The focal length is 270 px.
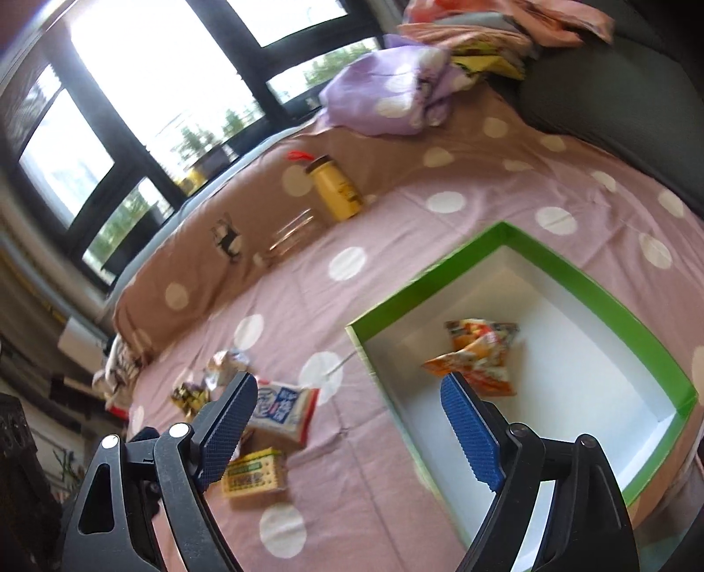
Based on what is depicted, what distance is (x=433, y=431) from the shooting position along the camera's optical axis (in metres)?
0.226

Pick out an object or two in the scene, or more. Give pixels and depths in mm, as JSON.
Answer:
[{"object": "green box", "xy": [567, 275], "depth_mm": 191}]

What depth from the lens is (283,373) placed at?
361 millimetres

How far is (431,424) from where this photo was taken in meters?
0.232

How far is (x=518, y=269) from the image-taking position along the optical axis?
272 millimetres

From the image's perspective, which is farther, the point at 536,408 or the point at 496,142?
the point at 496,142

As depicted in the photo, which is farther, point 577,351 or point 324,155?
point 324,155

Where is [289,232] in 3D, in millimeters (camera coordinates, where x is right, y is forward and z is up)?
(-127, 548, 143)

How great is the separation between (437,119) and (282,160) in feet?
1.134

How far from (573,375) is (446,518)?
17.5 cm

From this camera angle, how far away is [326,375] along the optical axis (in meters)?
0.328

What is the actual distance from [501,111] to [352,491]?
2.668 feet

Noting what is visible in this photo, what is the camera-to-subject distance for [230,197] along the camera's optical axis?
53.2 centimetres

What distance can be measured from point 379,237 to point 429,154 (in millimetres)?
275

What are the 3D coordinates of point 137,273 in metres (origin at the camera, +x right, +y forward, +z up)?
(-0.548, 0.543, 0.071)

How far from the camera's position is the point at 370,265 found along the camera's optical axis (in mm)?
410

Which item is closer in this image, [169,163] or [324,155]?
[324,155]

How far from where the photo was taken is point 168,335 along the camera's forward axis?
23.87 inches
